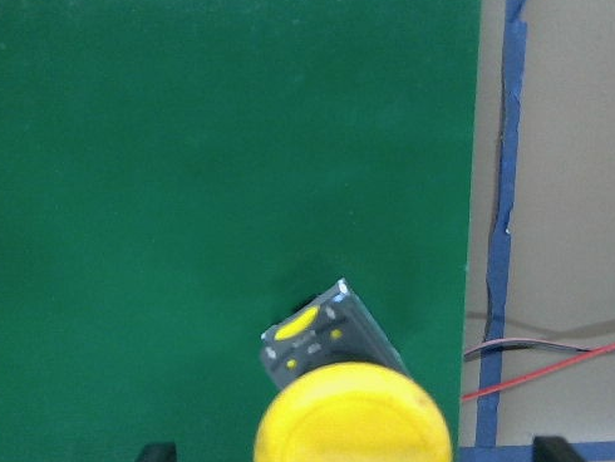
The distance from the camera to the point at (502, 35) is 24.4 cm.
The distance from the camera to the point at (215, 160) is 17.2 cm.
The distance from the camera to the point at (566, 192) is 25.5 cm.
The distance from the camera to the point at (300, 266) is 17.8 cm.
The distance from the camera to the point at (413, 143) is 17.5 cm.
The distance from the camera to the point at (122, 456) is 18.2 cm.
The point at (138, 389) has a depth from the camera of 18.0 cm.
